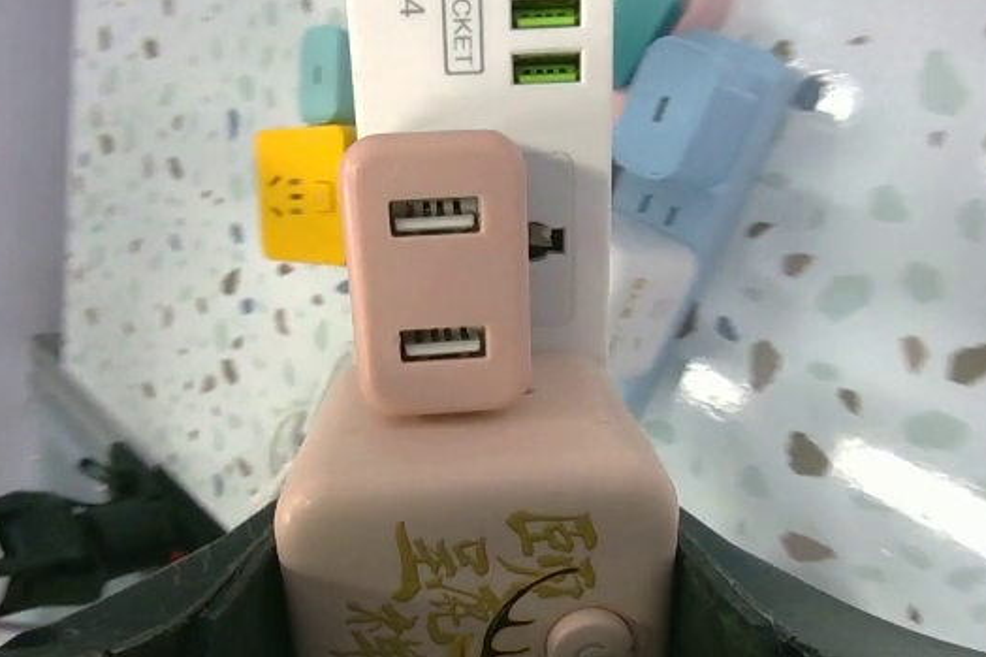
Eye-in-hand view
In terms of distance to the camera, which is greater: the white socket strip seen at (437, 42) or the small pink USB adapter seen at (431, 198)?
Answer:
the white socket strip
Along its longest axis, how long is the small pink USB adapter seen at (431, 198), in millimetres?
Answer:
40 mm
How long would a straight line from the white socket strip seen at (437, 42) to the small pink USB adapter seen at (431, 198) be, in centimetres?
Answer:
4 cm
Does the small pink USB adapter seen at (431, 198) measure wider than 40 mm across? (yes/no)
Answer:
no
